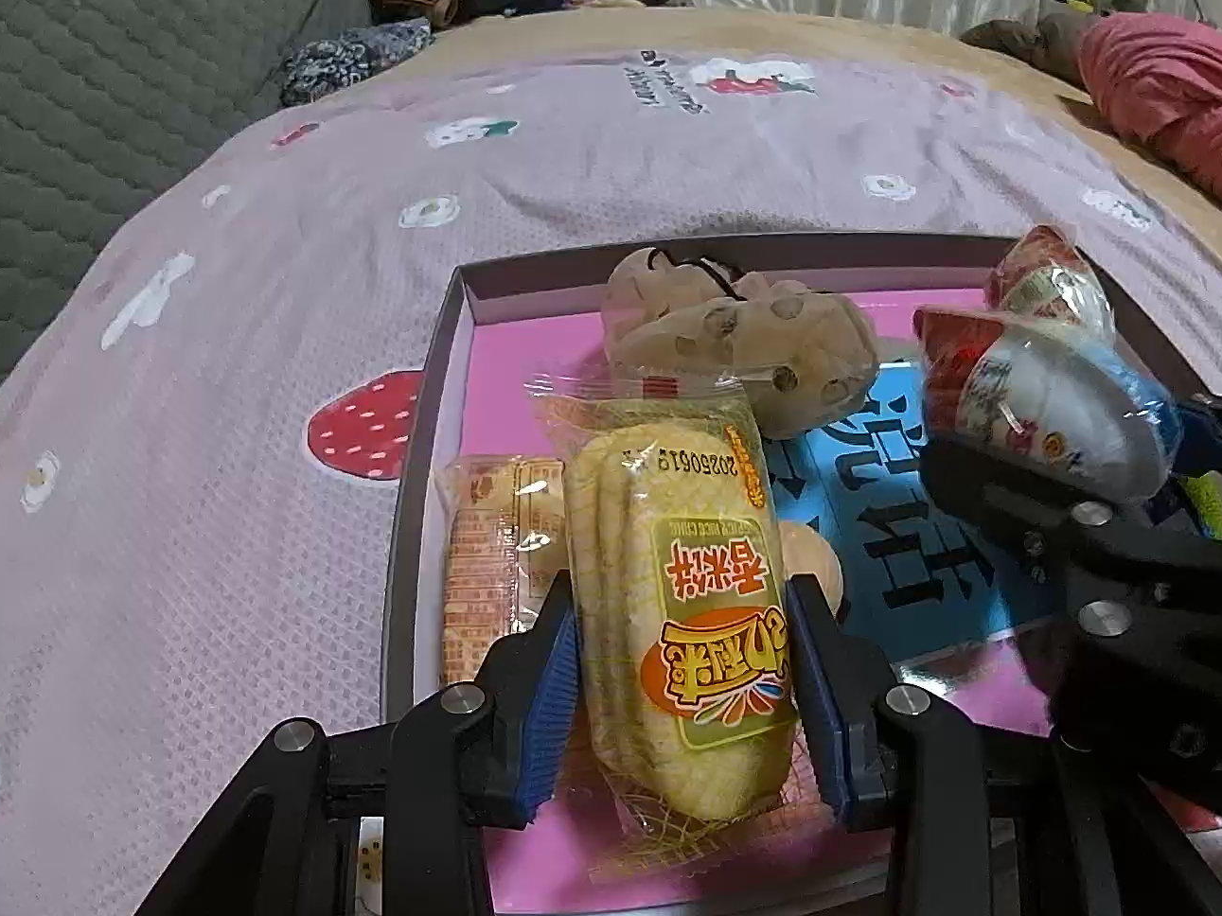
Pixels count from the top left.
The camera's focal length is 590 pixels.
The horizontal direction the box at pixel [418, 470] must move in the image to reach the rice cracker pack at pixel [679, 603] is right.
toward the rice cracker pack at pixel [679, 603], the camera-relative depth direction for the box at pixel [418, 470]: closer
